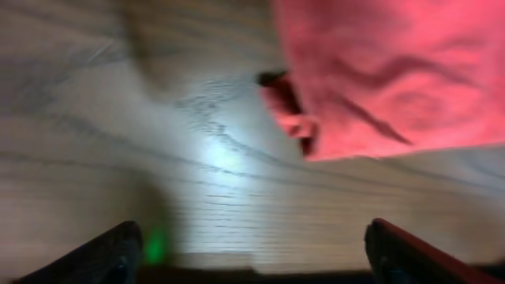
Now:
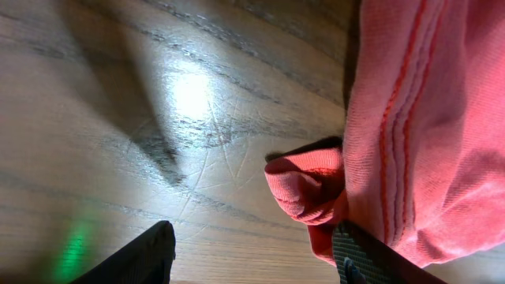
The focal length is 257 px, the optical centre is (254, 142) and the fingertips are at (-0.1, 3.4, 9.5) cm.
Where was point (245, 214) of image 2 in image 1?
[265, 156]
